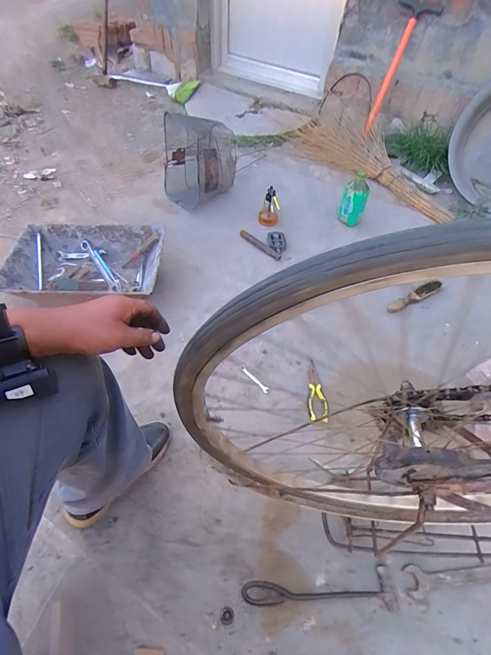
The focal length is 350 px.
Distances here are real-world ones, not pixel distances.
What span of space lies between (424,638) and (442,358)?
2.234ft

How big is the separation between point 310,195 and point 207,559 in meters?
1.34

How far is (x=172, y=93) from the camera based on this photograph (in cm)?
185.3

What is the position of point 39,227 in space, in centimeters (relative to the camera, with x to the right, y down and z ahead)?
(-71.2, -34.6, 119.9)

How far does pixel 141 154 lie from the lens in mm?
1633

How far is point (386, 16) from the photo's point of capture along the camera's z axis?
138.0 cm

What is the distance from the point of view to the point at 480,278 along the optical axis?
3.995 feet

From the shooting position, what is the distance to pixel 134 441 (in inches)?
26.77

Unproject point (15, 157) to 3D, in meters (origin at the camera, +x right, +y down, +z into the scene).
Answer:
(-1.122, -0.832, 1.694)

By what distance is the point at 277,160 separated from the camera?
5.311 feet

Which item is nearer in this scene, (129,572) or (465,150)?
(129,572)

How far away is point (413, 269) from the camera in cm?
24.9

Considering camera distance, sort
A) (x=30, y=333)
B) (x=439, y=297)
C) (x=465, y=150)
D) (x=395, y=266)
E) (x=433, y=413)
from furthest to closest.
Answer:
1. (x=465, y=150)
2. (x=439, y=297)
3. (x=433, y=413)
4. (x=30, y=333)
5. (x=395, y=266)

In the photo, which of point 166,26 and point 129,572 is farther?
point 166,26

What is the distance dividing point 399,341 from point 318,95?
1.37m

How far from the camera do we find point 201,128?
1.38 m

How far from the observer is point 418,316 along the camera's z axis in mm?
1125

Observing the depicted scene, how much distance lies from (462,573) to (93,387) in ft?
2.71

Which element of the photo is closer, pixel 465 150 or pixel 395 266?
pixel 395 266

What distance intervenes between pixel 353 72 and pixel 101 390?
175.4 centimetres

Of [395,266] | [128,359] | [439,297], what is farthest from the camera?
[439,297]

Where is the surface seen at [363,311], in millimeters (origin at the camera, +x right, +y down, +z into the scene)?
(393, -54, 1156)

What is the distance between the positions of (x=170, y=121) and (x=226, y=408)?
113.2cm
